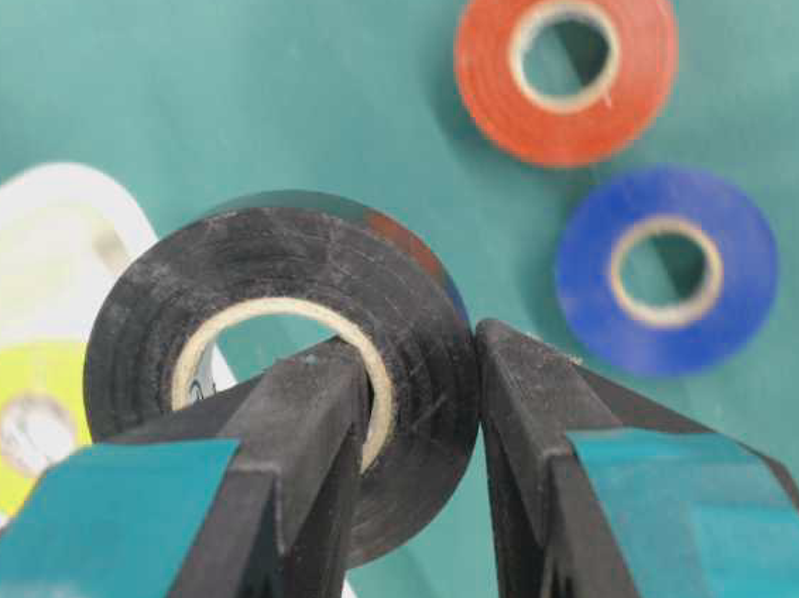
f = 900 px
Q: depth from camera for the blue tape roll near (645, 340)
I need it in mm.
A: Depth: 317 mm.
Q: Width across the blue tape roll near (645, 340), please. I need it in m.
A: Best guess: 0.075 m.
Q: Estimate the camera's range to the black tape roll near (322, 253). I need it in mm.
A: Roughly 136 mm from the viewpoint.
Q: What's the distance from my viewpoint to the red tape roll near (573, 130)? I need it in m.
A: It's roughly 0.311 m from the lens.
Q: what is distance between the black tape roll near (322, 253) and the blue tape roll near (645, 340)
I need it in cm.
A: Somewhere around 20.6 cm.
